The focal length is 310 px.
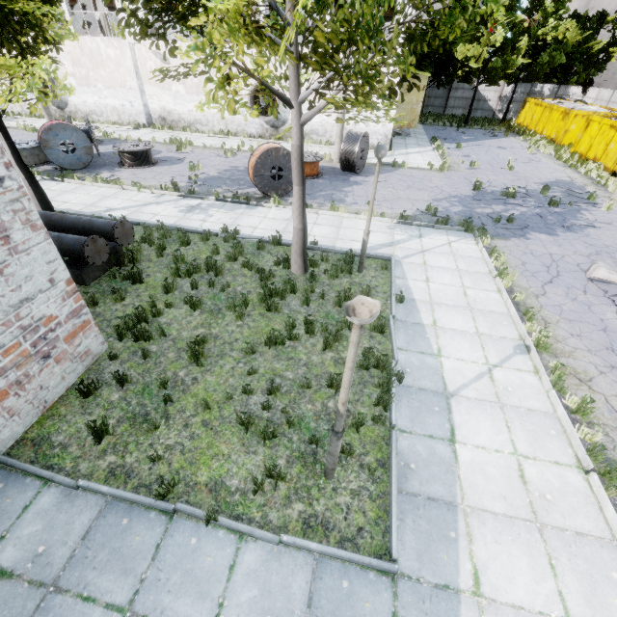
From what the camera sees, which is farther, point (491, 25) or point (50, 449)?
point (491, 25)

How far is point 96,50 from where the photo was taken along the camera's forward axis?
864 inches

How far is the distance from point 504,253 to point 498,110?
125 ft

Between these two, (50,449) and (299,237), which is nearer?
(50,449)

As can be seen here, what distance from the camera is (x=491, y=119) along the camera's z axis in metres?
36.2

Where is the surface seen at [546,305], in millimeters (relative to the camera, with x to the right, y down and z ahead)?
(6493, -92, 8430)

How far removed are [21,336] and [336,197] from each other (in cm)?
1245

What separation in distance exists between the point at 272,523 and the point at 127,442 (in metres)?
2.67

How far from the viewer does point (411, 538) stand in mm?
4168

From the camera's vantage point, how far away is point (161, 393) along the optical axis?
5.75 metres

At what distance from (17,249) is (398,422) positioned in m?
6.62

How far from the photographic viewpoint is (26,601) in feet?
11.6

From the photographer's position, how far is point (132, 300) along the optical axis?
7836 millimetres

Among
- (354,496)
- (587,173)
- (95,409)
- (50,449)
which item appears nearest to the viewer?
(354,496)

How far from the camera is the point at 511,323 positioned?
777 cm

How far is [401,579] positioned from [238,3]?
333 inches

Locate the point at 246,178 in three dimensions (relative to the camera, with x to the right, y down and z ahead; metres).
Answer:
(-3.19, -6.65, 15.81)

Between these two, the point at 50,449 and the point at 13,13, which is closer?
the point at 50,449

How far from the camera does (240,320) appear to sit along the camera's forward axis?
7.39 m

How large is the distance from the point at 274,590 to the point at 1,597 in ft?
10.3

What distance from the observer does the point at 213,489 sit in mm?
4531

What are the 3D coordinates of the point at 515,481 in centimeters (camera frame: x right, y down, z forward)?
(322, 269, 480)

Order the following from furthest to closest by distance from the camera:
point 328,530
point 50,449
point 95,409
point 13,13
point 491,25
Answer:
point 491,25 > point 13,13 > point 95,409 > point 50,449 > point 328,530
